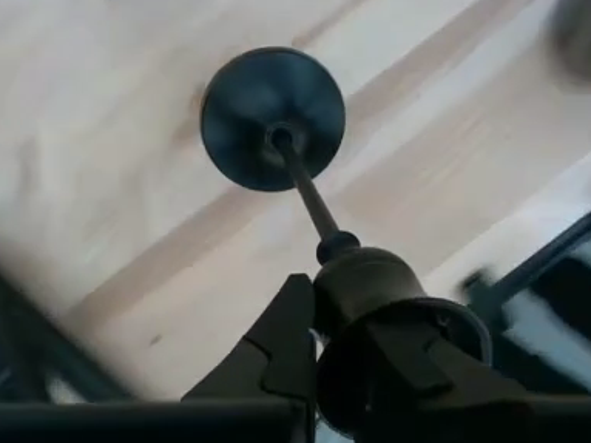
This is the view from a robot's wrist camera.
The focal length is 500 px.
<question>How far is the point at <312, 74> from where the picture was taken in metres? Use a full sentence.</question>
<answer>Measured from the camera, the point at <312, 74> is 0.192 m away.</answer>
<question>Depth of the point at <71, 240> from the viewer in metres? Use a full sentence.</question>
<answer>The camera sees the point at <71, 240> at a depth of 0.294 m.</answer>
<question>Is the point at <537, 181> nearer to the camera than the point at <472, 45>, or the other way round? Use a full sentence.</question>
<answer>Between the point at <472, 45> and the point at <537, 181>, the lens is nearest to the point at <472, 45>.</answer>
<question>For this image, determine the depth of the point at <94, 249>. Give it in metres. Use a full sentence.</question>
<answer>The distance between the lens and the point at <94, 249> is 0.299 m.</answer>
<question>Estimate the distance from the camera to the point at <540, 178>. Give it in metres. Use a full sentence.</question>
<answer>The camera is separated from the point at <540, 178> by 0.361 m.</answer>
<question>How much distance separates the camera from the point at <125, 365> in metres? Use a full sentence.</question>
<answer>The z-distance from the camera to the point at <125, 365> is 0.331 m.</answer>
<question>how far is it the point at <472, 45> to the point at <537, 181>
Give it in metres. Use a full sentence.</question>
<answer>The point at <472, 45> and the point at <537, 181> are 0.112 m apart.</answer>
